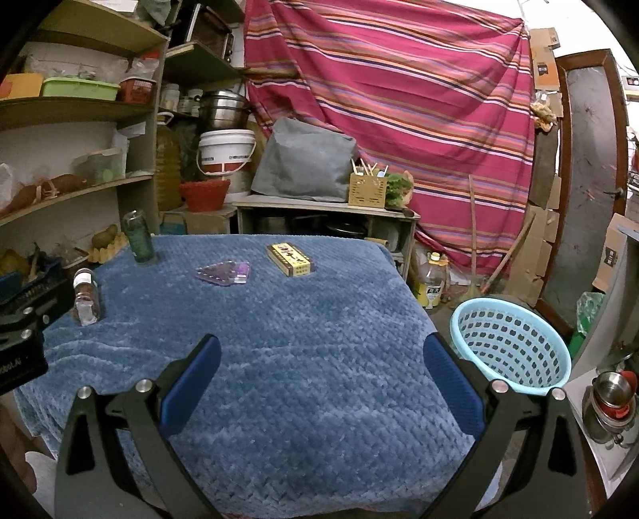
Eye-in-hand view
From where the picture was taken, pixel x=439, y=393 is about 9 in away.
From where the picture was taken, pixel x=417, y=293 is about 49 in away.
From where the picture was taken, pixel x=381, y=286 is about 17 in away.
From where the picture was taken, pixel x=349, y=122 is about 46 in away.
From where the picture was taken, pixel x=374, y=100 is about 43 in away.
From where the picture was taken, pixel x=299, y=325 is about 13 in away.
